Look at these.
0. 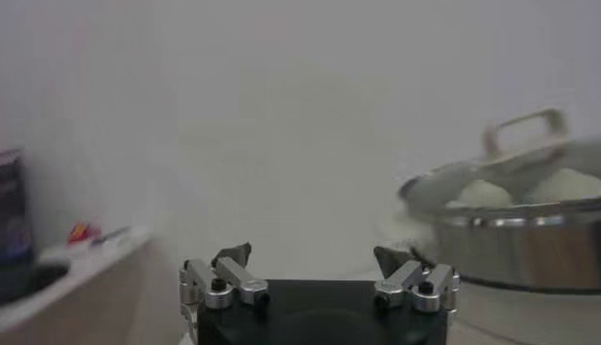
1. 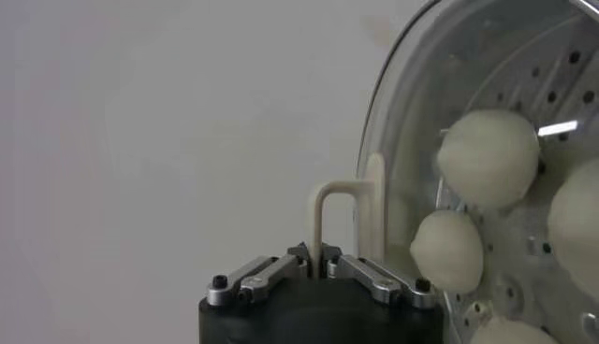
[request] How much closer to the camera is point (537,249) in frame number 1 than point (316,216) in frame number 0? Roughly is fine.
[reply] 0.47 m
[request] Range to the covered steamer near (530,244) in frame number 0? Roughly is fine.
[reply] approx. 0.25 m
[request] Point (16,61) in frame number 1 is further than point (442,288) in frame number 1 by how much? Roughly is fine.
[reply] approx. 0.22 m
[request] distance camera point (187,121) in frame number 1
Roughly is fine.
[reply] approx. 0.51 m
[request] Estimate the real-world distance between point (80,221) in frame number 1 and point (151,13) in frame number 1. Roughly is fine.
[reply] approx. 0.36 m
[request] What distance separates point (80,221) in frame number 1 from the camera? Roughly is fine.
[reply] approx. 0.49 m
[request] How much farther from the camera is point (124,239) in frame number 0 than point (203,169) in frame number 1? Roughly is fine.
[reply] 0.13 m
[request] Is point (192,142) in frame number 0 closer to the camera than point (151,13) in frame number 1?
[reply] no
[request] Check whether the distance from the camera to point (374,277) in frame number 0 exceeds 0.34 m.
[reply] yes
